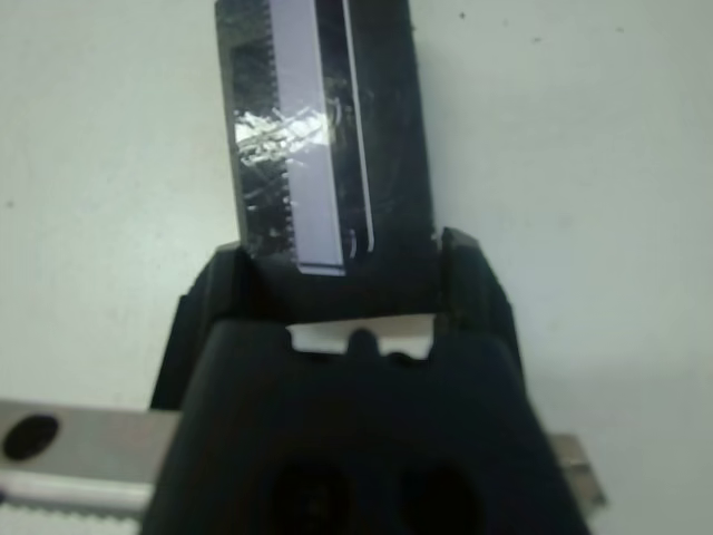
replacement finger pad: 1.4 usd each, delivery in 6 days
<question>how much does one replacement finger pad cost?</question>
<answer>1.4 usd</answer>
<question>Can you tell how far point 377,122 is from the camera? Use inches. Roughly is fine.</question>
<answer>4 inches.</answer>
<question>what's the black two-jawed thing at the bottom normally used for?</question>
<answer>gripping and picking things up</answer>
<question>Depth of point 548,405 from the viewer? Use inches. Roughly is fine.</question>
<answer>4 inches.</answer>
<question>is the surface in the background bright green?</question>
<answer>no, it's whitish</answer>
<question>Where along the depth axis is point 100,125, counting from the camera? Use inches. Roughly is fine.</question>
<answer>5 inches.</answer>
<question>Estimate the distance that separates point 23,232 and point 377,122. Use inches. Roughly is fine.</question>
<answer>6 inches.</answer>
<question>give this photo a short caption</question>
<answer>dark gripper at a shiny black item</answer>
